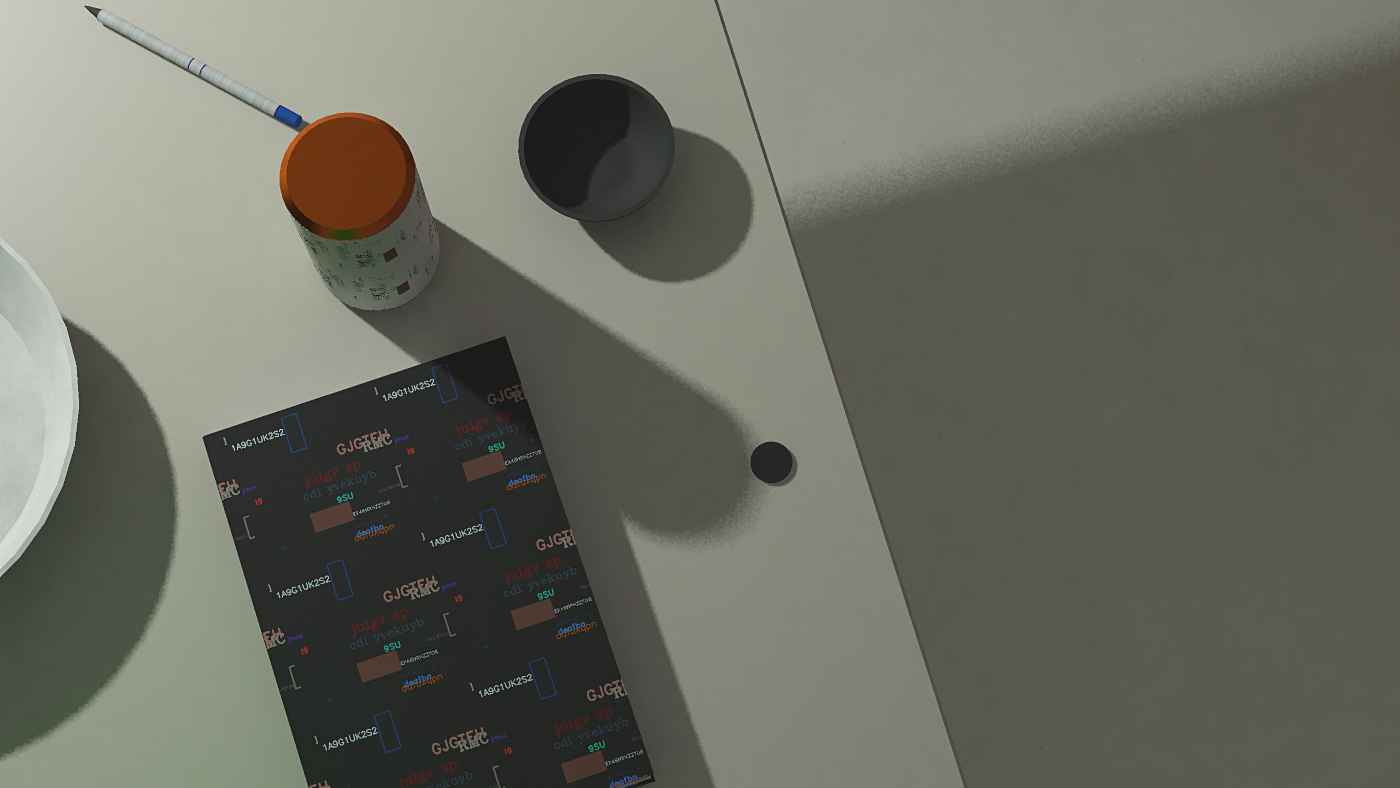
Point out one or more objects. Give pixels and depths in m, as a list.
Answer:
- pen (196,66): 1.373 m
- book (425,587): 1.273 m

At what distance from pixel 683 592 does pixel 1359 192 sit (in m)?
1.134

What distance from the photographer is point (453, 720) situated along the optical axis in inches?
49.41

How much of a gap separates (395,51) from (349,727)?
0.372 m

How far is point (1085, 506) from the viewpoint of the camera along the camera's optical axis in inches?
85.02

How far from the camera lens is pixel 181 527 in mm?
1313

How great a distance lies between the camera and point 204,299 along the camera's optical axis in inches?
52.98

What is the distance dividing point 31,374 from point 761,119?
1034mm

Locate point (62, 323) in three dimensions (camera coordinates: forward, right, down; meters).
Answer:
(1.296, -0.323, -0.036)

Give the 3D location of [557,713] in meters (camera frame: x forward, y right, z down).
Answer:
(1.256, -0.070, 0.157)

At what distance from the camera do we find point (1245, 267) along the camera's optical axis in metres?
2.215

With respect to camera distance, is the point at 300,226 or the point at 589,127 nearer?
the point at 300,226

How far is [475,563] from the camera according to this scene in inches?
50.24

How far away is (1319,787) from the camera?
6.874 ft

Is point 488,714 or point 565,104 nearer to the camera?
point 488,714

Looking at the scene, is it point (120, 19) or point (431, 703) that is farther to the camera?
point (120, 19)

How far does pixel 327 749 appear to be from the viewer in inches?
49.28

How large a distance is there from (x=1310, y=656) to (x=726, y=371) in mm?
960
